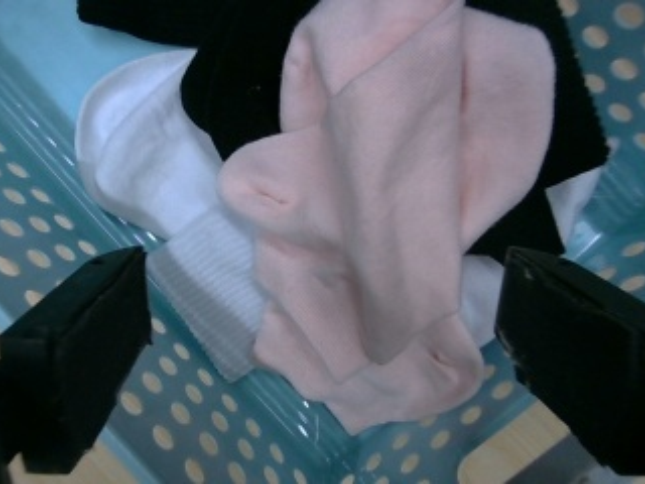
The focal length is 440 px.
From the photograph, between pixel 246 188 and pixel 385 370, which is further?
pixel 385 370

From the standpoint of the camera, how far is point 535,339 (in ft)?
0.285

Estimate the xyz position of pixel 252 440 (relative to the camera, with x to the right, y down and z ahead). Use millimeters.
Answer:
(-29, 82, 180)

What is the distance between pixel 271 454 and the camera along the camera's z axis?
0.184 metres

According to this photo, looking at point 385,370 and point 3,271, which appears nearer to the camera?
point 3,271

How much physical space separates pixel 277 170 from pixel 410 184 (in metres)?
0.049

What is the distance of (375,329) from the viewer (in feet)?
0.498

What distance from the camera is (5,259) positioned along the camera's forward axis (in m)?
0.135

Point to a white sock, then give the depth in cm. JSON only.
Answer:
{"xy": [152, 160], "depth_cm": 18.8}

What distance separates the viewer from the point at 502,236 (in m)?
0.161

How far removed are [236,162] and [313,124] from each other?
1.26 inches

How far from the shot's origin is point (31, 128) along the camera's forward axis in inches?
7.68

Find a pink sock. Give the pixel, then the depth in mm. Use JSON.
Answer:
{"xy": [383, 202], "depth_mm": 135}

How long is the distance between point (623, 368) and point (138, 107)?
7.29 inches

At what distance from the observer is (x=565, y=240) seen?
0.179 m

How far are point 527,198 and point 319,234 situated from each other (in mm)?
72

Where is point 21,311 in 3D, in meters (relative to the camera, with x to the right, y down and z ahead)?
(-0.092, 0.021, 0.125)

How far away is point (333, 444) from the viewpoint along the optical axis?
0.682ft

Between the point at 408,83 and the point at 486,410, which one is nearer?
the point at 408,83
